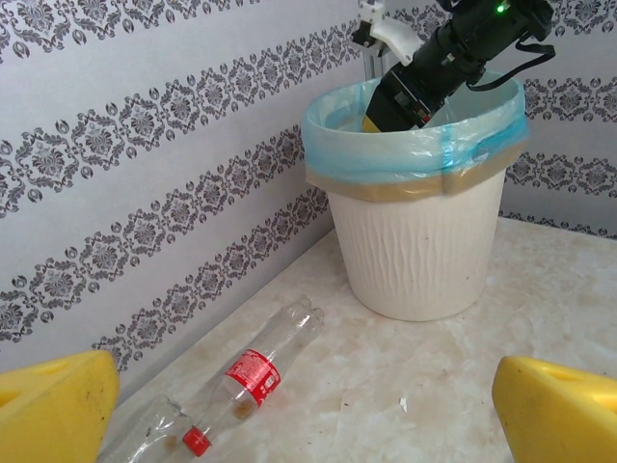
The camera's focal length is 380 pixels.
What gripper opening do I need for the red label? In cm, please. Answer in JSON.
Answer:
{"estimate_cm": 5.7}
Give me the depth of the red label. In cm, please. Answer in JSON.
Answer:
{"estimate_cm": 47.0}
